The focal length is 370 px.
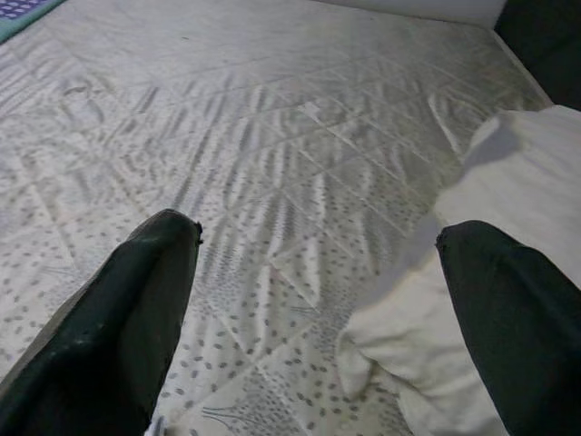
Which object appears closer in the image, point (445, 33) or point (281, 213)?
point (281, 213)

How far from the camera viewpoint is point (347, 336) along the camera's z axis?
375 millimetres

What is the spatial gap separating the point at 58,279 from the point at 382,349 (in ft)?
1.206

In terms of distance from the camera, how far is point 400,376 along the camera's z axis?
341mm

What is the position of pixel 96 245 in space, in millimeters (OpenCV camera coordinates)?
(-243, 37, 461)

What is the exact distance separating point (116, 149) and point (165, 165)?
0.088m

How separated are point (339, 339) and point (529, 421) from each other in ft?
1.058

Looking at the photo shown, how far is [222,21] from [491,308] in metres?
1.028

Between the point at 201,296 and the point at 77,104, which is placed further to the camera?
the point at 77,104

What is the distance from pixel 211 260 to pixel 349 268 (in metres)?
0.177

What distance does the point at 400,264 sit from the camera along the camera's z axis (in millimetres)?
394

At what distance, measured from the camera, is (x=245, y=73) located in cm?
78.4

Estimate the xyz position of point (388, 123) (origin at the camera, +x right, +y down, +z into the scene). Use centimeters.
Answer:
(19.1, -18.0, 72.3)

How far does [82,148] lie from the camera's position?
57.6 cm

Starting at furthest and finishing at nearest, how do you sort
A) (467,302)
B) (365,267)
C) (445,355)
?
1. (365,267)
2. (445,355)
3. (467,302)

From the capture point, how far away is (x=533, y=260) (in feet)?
0.243

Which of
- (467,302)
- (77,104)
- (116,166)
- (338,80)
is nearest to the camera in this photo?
(467,302)

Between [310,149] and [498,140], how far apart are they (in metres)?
0.287

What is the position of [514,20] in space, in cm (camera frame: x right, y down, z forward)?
(62.8, -55.0, 103.1)

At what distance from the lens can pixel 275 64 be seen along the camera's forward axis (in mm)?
824

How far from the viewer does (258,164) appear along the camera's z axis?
23.40 inches

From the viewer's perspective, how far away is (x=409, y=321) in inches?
13.17

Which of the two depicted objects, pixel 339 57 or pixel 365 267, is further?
pixel 339 57
